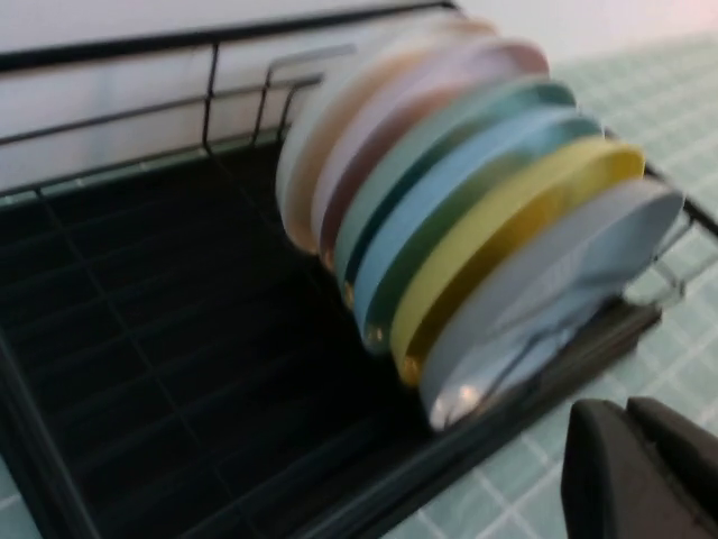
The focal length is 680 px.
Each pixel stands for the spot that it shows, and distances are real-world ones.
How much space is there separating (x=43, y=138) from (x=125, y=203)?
0.067 metres

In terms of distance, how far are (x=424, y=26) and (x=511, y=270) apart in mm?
159

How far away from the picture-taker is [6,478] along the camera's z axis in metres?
0.361

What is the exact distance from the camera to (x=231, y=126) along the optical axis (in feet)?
1.825

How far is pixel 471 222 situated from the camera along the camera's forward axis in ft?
1.099

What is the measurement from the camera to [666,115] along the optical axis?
0.817 meters

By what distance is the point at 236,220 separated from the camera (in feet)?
1.657

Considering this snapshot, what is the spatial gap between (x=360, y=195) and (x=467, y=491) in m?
0.186

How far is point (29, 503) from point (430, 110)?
285 mm

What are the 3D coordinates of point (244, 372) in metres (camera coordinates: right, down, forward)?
(-0.072, 0.059, 0.419)

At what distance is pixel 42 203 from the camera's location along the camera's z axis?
1.531 feet

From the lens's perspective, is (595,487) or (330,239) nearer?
(595,487)

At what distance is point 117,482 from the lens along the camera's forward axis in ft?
1.165

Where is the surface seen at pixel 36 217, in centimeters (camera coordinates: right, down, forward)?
(-21.6, -3.9, 45.7)

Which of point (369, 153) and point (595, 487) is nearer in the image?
point (595, 487)

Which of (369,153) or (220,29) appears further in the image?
(220,29)

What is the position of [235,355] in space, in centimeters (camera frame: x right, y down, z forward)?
(-7.9, 4.9, 42.5)

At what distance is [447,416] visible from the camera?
1.244 feet

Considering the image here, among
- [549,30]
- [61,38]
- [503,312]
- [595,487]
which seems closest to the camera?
[595,487]

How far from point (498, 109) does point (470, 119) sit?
17mm

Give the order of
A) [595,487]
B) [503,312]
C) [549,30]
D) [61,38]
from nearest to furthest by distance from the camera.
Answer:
[595,487], [503,312], [61,38], [549,30]

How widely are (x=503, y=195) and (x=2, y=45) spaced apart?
1.023 feet

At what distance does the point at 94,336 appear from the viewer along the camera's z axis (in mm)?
409
